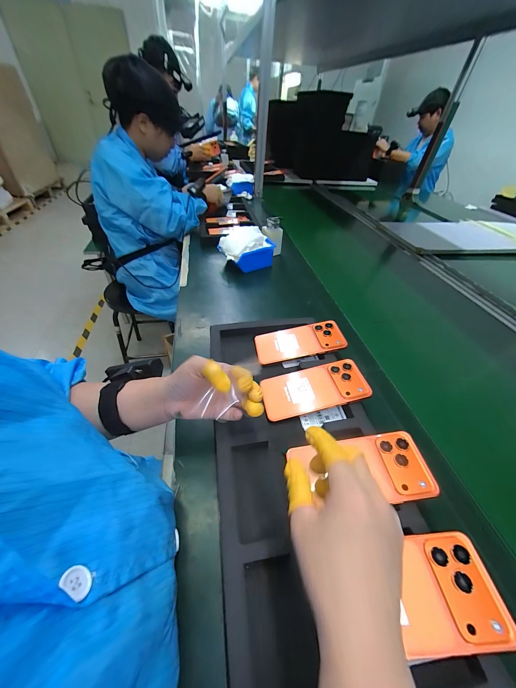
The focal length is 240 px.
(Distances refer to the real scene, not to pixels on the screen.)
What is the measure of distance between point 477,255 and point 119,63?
135.8cm

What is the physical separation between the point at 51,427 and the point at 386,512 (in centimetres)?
25.4

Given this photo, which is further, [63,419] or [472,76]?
[472,76]

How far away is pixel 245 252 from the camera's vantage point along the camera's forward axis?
2.171ft

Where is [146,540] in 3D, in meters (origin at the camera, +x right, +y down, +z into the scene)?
(-0.095, 0.169, 0.208)

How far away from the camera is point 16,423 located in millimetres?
177

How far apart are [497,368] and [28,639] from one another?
930 mm

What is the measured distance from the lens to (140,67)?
2.226 ft

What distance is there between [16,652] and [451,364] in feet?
3.145

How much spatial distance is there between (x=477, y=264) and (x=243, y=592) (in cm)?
125.9

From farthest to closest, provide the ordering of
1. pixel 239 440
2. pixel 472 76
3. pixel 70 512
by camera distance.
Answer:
pixel 472 76, pixel 239 440, pixel 70 512

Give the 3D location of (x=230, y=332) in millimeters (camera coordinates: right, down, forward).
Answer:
(-56, -23, 490)

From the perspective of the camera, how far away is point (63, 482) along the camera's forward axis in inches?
6.97

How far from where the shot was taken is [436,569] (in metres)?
0.231

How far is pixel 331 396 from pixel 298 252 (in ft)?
2.060

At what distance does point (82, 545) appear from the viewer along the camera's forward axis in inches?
6.77

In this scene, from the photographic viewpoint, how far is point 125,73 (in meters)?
0.670

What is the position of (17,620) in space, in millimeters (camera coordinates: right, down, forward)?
(-132, 152, 133)

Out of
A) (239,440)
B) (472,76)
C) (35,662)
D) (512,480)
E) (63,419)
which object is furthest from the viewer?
(472,76)

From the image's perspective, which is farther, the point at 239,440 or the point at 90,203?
the point at 90,203

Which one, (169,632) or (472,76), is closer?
(169,632)

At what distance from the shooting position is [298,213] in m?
1.480

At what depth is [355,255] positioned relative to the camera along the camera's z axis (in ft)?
4.792
